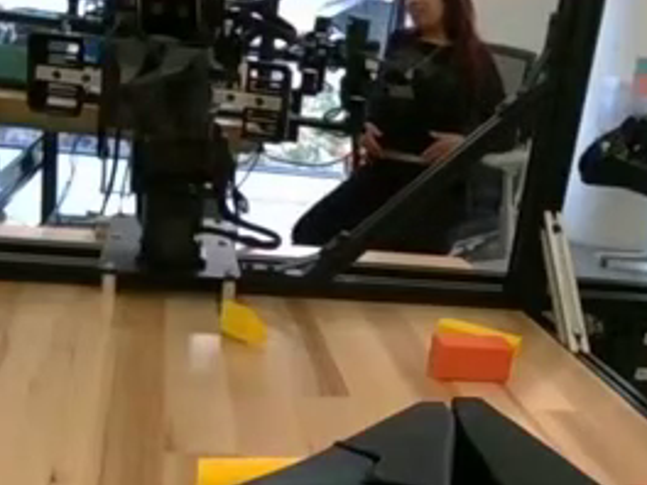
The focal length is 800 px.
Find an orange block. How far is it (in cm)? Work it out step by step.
Location: (471, 358)
Edge pixels: (429, 353), (510, 361)
Apparent span = sqrt((510 - 429)**2 + (361 - 353)**2) = 81 px
Physical span ~ 6.7 cm
Depth = focal length * physical span / apparent span = 800 * 6.7 / 81 = 66.2 cm
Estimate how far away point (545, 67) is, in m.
0.774
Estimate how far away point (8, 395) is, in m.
0.511
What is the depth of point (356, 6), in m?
4.074
